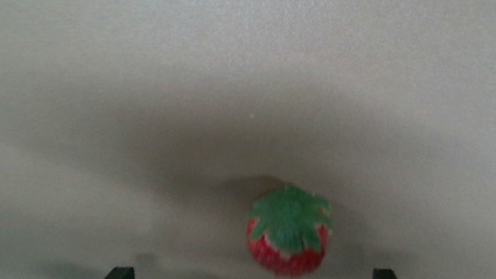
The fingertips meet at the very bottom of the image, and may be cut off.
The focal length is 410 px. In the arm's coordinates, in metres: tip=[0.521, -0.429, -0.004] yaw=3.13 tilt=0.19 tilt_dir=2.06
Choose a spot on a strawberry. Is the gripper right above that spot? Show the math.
Strawberry: at (289, 229)
Spot straight below the gripper: (254, 277)
Error right in the image ≈ 0.013 m
Error up in the image ≈ 0.031 m
Image right, in the arm's axes = (cos(yaw), sin(yaw)) = (cos(3.13), sin(3.13)) = (-1.000, 0.012)
Image up, in the arm's axes = (-sin(yaw), cos(yaw)) = (-0.012, -1.000)
Move = error right × image right + error up × image up = 0.013 × (-1.000, 0.012) + 0.031 × (-0.012, -1.000) = (-0.013, -0.031) m
Goal = tip + move = (0.521, -0.429) + (-0.013, -0.031) = (0.508, -0.460) m
Distance to move = √((-0.013)² + (-0.031)²) = 0.034 m
Lined up (within 0.02 m)? 0.034 ≥ 0.02, so no
